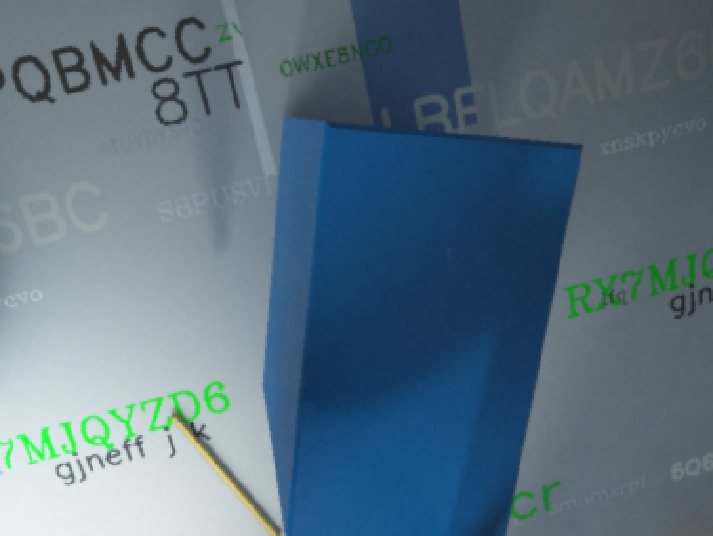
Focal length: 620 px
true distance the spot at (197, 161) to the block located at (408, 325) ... 10 centimetres
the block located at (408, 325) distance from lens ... 13 centimetres
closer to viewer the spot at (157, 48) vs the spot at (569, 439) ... the spot at (157, 48)
